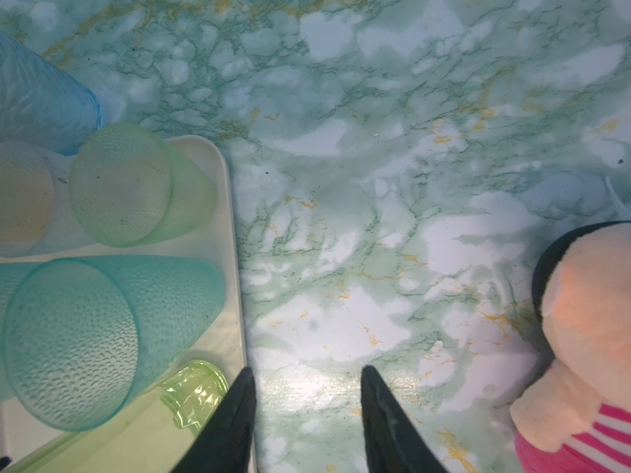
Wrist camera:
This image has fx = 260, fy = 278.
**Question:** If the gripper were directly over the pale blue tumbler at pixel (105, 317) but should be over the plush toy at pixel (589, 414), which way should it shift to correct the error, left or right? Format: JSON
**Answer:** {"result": "right"}

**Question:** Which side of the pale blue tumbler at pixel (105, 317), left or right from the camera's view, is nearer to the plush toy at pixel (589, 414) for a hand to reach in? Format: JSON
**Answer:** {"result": "right"}

